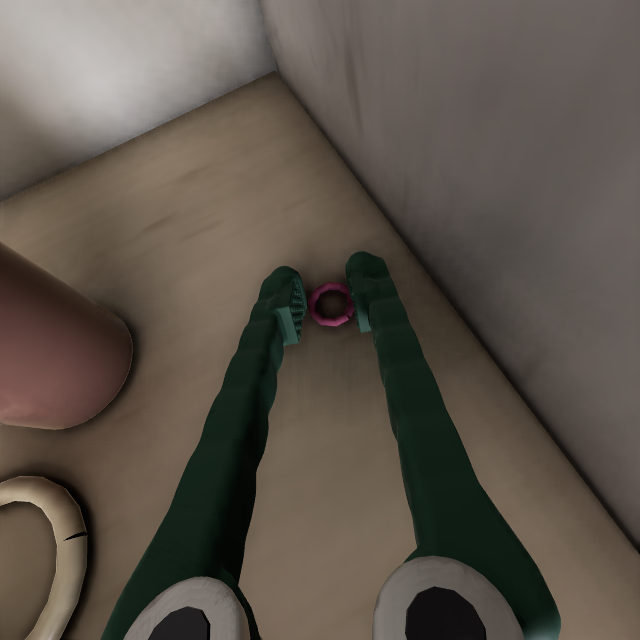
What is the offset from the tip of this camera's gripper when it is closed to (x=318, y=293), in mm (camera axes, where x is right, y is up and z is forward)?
(-4, -3, 15)

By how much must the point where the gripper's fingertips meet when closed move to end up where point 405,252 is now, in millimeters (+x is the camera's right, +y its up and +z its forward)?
(44, 20, 20)

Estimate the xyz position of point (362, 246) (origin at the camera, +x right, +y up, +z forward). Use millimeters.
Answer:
(24, 42, 199)

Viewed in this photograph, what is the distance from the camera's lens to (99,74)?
0.238 meters

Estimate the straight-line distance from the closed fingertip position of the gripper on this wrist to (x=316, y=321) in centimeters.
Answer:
2.2

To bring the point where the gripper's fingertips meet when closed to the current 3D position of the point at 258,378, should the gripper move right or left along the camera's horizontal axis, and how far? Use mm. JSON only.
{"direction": "left", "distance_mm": 21}

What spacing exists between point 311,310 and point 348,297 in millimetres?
20

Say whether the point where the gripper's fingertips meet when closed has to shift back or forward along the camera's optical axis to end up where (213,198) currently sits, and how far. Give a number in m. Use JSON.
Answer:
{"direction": "forward", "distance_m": 0.063}

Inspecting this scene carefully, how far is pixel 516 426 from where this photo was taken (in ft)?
0.489

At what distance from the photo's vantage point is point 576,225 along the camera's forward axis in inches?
3.40

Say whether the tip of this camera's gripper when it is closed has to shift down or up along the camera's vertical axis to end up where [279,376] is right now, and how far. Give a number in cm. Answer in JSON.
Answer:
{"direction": "down", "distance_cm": 4.5}

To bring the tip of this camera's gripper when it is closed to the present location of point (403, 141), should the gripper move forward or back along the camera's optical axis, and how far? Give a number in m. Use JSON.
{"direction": "back", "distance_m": 0.026}

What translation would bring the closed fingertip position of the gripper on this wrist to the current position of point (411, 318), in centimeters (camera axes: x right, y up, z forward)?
(4.3, -1.6, 0.4)

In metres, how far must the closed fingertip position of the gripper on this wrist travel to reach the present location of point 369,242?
0.046

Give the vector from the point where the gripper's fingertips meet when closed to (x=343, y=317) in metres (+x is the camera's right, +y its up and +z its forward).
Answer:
(0.009, -0.016, 0.006)

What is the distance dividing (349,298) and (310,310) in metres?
0.021

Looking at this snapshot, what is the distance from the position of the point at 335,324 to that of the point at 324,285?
0.023 meters

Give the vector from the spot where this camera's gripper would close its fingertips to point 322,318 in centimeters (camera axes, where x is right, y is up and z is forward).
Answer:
(-0.2, -1.6, 0.8)

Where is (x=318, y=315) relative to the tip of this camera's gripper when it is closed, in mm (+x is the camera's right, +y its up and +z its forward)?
(-4, -15, 9)

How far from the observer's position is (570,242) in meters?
0.090
